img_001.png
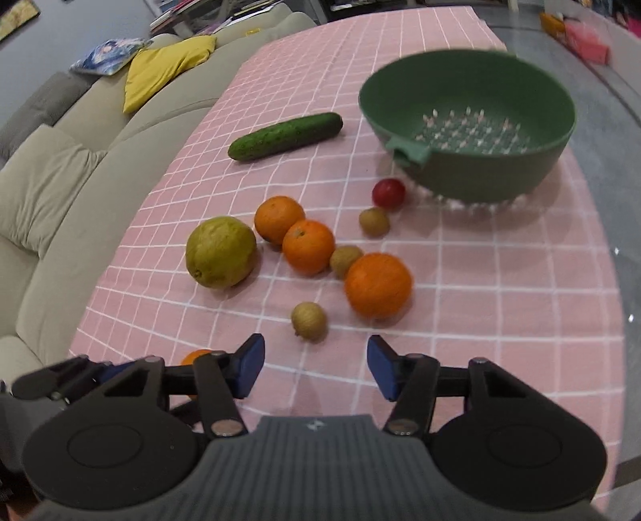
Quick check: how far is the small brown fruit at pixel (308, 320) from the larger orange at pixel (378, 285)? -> 57 mm.
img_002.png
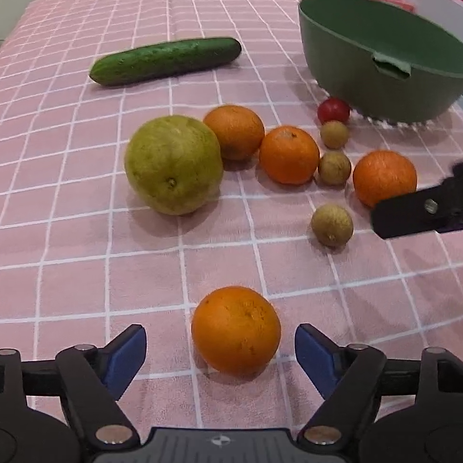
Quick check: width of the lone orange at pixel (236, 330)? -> 46 mm.
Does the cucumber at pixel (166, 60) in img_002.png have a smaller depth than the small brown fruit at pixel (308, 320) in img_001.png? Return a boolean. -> False
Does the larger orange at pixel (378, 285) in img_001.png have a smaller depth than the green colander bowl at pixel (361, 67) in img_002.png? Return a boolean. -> True
